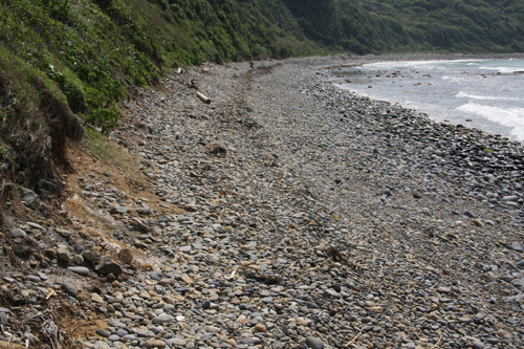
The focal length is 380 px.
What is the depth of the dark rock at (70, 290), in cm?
394.2
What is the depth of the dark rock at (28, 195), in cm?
478.1
